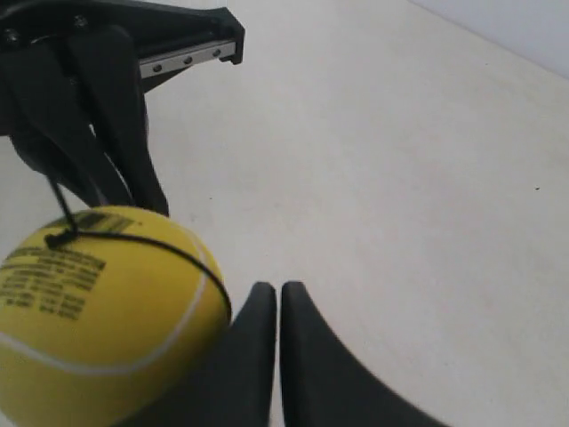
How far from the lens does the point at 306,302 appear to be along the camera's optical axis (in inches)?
4.06

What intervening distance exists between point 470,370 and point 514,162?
19.0 cm

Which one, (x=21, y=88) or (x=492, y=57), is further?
(x=492, y=57)

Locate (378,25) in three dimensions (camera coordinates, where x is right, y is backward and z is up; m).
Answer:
(0.130, -0.603, 0.233)

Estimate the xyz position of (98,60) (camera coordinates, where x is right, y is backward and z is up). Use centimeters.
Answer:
(-6.7, -15.9, 4.8)

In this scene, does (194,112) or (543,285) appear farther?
(194,112)

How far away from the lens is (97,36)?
0.160m

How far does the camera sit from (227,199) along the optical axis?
345 mm

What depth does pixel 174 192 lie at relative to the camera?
1.175ft

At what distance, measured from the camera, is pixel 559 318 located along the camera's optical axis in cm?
24.1

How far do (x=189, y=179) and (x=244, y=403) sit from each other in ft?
1.046

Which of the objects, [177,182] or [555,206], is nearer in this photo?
[555,206]

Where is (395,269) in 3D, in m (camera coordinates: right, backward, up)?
(0.071, -0.278, -0.046)

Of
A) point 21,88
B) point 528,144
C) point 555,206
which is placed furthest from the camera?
point 528,144

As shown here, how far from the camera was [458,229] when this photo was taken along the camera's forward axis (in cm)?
30.0

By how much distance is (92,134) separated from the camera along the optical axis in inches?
6.30

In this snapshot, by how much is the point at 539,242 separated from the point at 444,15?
0.424 metres

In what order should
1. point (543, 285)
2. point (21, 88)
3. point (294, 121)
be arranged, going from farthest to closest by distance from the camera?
1. point (294, 121)
2. point (543, 285)
3. point (21, 88)

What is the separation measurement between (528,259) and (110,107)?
0.253 m

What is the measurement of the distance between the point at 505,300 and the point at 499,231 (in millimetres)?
56

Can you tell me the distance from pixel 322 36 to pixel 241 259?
39.8 cm

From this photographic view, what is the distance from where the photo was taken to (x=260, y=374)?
74 mm

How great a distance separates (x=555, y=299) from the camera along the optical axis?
251mm
